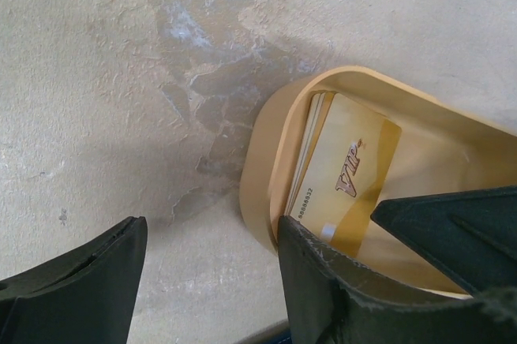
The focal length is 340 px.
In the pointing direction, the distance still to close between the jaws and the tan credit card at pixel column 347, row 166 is 5.0 cm.
